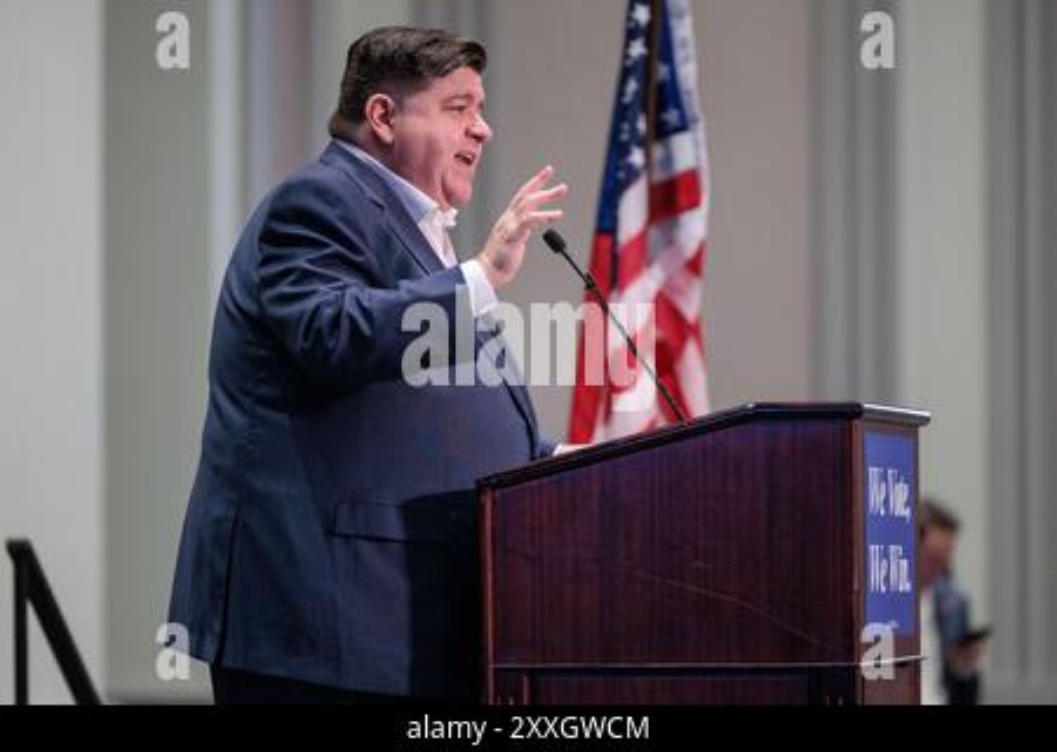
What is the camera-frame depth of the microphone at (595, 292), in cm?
683.6
